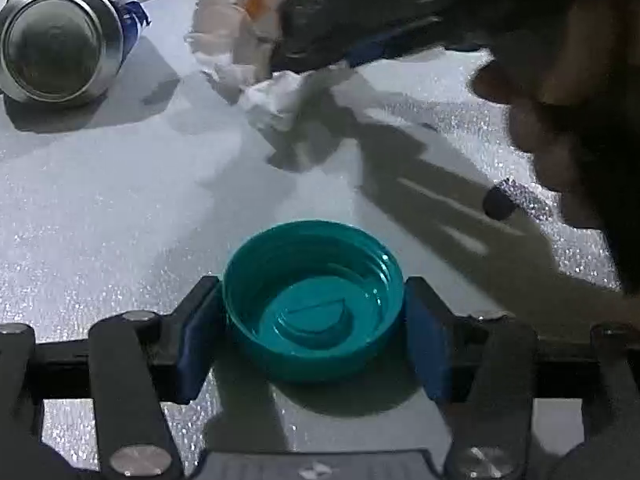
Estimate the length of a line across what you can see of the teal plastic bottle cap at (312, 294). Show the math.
Real size ≈ 4.3 cm
Endpoints: (309, 220), (317, 384)
Size in the image = √((317 − 309)² + (384 − 220)²) = 164 px
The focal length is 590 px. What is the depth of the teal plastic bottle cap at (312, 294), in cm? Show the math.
Distance = focal length × real size / size in the image = 590 × 4.3 / 164 = 15.5 cm
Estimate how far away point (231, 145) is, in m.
0.242
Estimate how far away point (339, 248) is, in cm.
15.3
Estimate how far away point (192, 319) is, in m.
0.113
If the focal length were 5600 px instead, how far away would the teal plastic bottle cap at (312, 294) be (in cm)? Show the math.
Distance = focal length × real size / size in the image = 5600 × 4.3 / 164 = 146.8 cm
